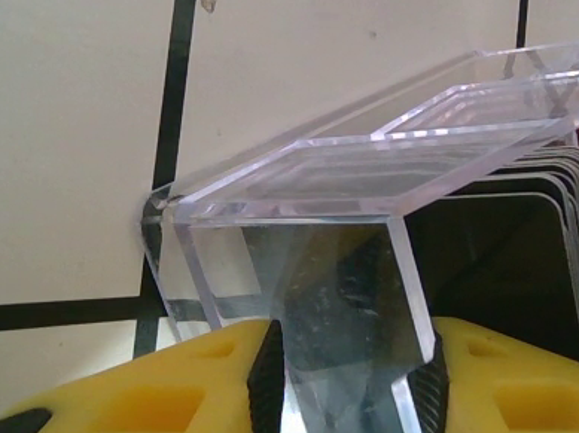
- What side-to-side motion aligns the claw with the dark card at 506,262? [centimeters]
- Right by 2.3 cm
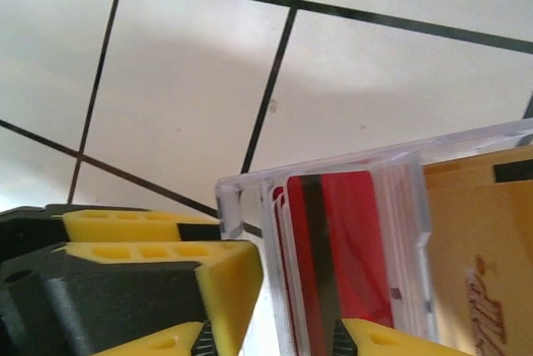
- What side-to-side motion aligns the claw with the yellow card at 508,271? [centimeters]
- Right by 5.5 cm
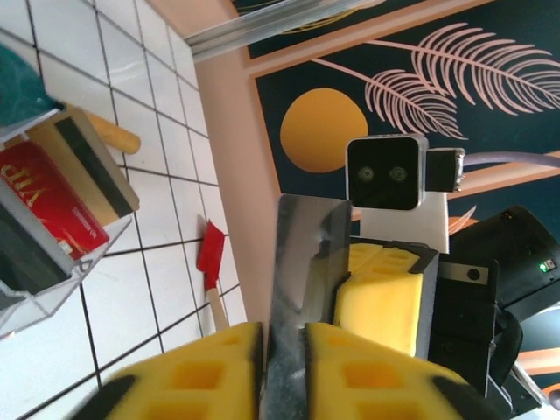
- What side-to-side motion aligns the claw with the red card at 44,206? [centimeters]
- Left by 16.1 cm
